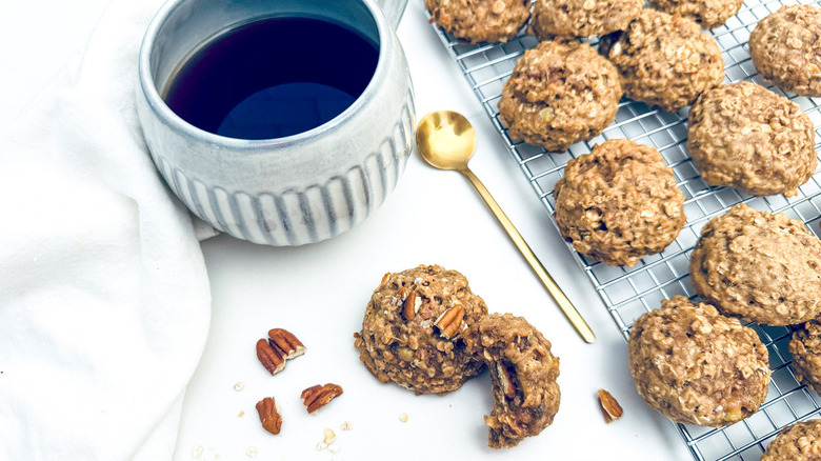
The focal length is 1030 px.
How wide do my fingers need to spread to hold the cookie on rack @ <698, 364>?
about 6.2 cm

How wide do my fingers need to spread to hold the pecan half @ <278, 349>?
about 1.8 cm

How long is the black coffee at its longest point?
about 9.4 cm

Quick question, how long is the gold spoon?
about 13.9 cm

